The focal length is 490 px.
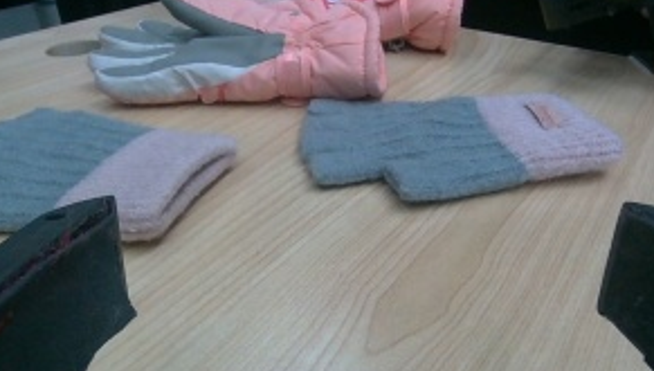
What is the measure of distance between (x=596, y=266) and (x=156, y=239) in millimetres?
181

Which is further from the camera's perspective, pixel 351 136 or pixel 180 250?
pixel 351 136

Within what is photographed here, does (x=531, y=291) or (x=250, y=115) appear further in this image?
(x=250, y=115)

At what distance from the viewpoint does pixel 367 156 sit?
0.25 metres

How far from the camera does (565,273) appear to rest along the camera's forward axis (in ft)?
0.62

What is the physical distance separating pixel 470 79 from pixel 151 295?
0.28 metres

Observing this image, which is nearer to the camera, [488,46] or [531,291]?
[531,291]

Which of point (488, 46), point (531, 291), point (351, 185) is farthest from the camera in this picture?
point (488, 46)

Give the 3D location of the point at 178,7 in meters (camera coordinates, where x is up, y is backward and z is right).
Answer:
(0.125, -0.345, -0.105)

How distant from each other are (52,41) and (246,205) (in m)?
0.35

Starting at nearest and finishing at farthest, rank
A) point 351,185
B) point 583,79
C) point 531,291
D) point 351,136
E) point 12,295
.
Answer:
1. point 12,295
2. point 531,291
3. point 351,185
4. point 351,136
5. point 583,79

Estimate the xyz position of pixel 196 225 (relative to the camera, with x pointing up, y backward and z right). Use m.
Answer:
(-0.018, -0.216, -0.058)

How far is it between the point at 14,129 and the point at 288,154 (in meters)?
0.16

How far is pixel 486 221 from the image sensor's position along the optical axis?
8.56 inches

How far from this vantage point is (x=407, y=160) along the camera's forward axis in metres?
0.25

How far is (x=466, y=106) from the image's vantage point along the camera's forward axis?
0.29 m

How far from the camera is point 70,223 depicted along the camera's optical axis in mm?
78

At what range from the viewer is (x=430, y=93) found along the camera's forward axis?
0.34 metres

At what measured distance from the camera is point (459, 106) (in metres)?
0.29

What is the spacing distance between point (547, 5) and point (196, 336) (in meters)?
0.32

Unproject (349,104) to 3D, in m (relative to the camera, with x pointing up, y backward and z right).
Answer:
(0.051, -0.311, 0.014)

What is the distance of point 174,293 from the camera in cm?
18.0
